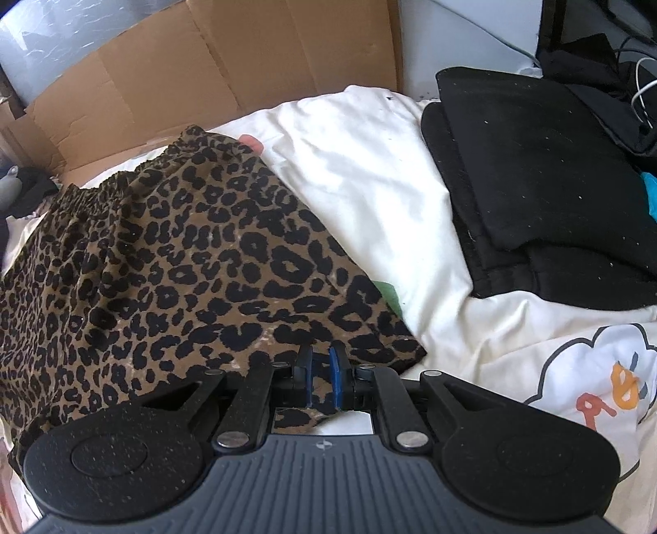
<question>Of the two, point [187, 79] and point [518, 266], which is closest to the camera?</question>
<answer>Point [518, 266]</answer>
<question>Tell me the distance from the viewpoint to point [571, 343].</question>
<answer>162 millimetres</answer>
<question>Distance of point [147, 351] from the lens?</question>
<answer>207 millimetres</answer>
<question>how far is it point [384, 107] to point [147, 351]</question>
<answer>336 millimetres</answer>
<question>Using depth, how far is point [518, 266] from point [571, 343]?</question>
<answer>71 millimetres</answer>
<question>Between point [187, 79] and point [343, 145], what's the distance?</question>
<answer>276 millimetres</answer>
